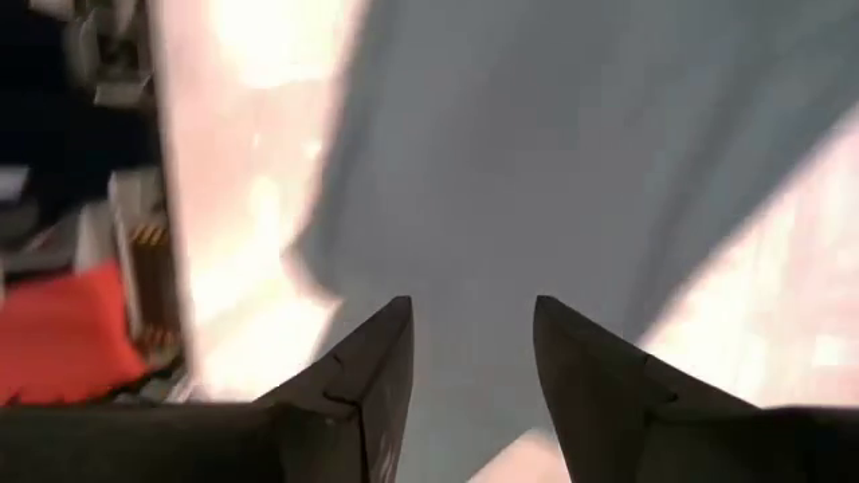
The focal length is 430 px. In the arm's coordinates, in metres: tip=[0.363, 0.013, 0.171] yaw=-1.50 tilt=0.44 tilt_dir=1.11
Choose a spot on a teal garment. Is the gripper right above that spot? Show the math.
Teal garment: at (571, 134)
Going straight down, the gripper lands at: (550, 241)
Error right in the image ≈ 0.010 m
Error up in the image ≈ 0.058 m
Image right, in the arm's axes = (cos(yaw), sin(yaw)) = (cos(-1.50), sin(-1.50)) = (0.071, -0.997)
Image up, in the arm's axes = (-sin(yaw), cos(yaw)) = (0.997, 0.071)
Move = error right × image right + error up × image up = 0.010 × (0.071, -0.997) + 0.058 × (0.997, 0.071) = (0.059, -0.006) m
Target = tip + move = (0.363, 0.013) + (0.059, -0.006) = (0.422, 0.007) m
Length of the move = √(0.059² + (-0.006)²) = 0.059 m
Lined up (within 0.02 m)? 0.059 ≥ 0.02, so no
